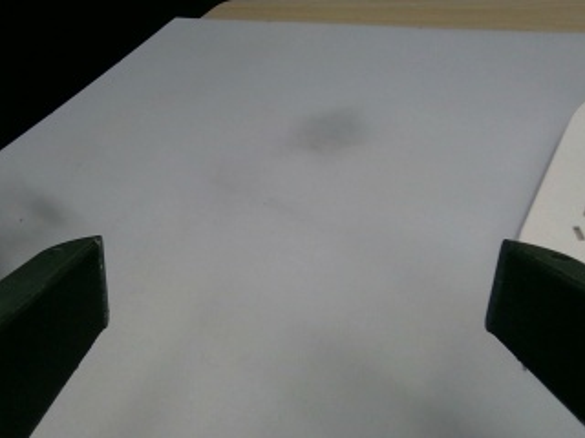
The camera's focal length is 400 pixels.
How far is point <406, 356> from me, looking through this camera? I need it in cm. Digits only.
20.0
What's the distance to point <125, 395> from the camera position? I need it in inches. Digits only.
8.9
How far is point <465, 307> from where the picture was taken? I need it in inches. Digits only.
8.2
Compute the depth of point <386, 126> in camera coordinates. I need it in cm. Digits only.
31.1
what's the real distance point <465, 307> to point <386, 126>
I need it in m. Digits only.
0.155
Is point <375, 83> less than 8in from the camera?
No
